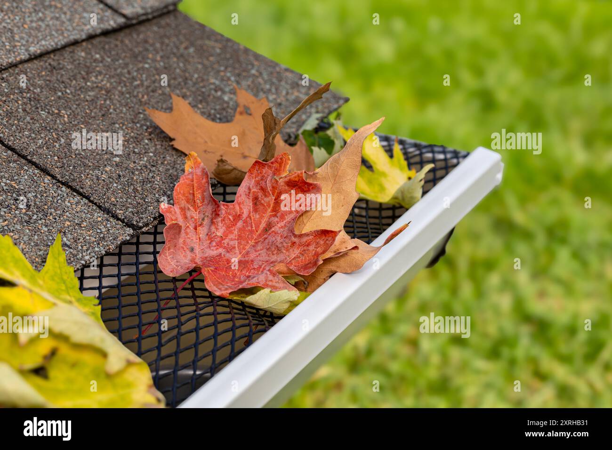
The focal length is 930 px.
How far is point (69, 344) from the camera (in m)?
0.48
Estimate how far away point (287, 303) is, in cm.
57.6
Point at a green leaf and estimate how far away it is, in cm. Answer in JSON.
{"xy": [271, 299], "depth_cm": 57.3}
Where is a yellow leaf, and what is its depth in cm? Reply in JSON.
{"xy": [387, 174], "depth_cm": 71.0}
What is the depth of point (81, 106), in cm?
66.7
